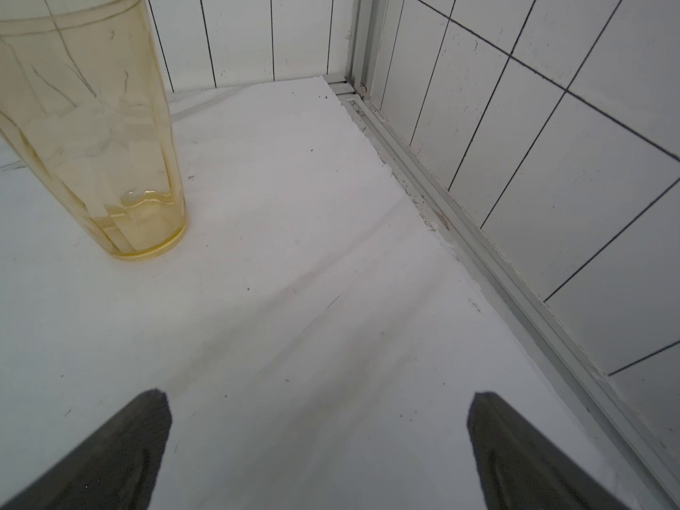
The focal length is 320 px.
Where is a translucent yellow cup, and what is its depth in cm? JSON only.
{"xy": [35, 31], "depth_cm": 11.3}
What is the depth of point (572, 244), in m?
0.24
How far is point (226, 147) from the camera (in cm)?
30.3
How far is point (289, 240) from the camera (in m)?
0.23
